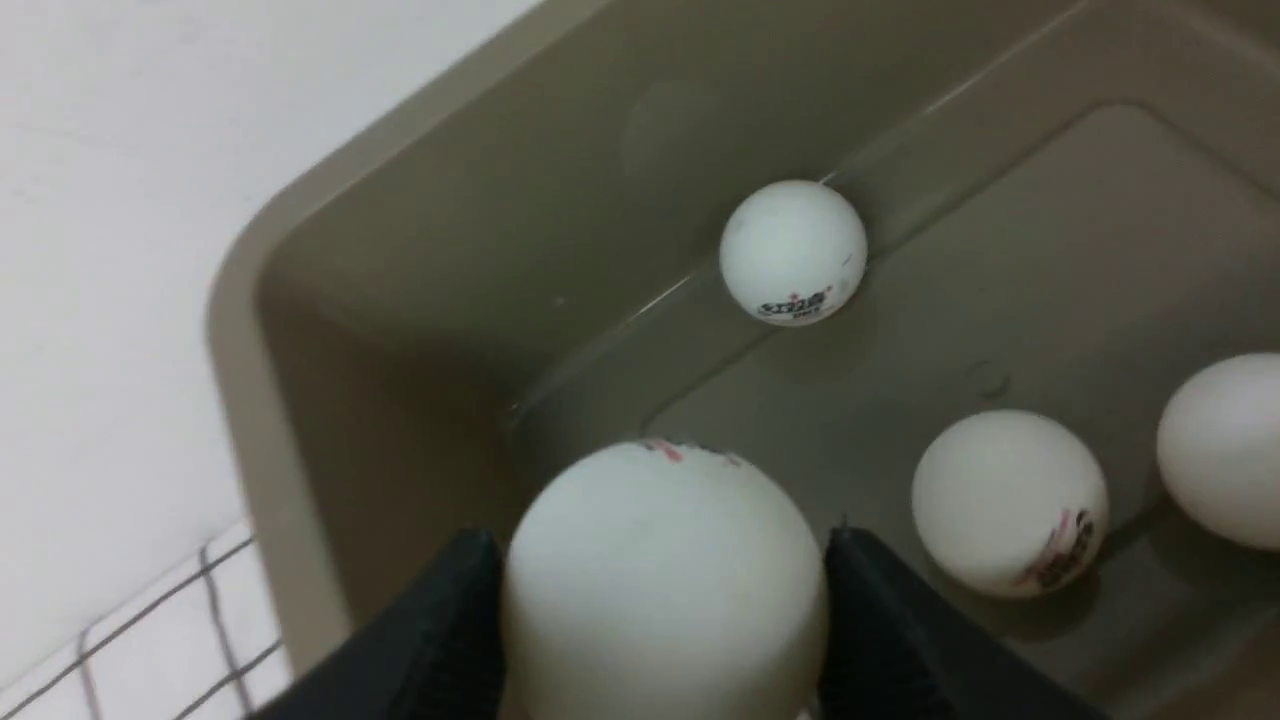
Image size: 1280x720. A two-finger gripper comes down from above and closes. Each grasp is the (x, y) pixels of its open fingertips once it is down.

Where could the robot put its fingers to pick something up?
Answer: [[867, 496], [1158, 538]]

